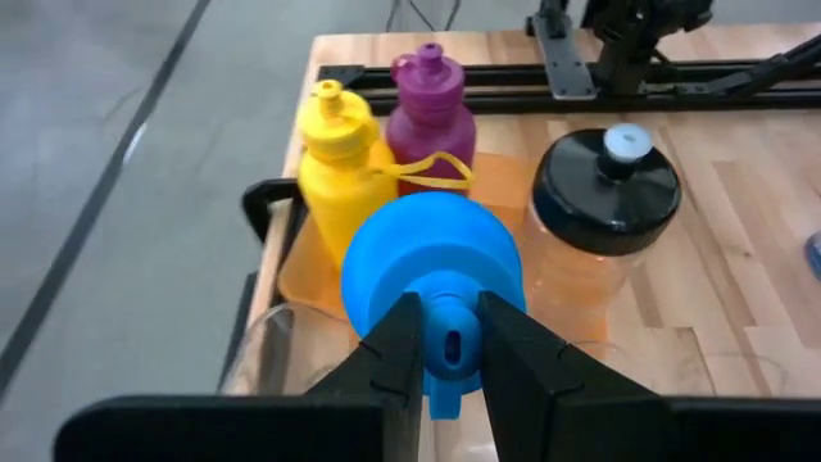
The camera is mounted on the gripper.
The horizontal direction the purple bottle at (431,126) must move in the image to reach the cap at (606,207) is right.
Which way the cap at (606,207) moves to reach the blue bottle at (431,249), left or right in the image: left.
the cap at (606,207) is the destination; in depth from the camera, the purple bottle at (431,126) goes closer
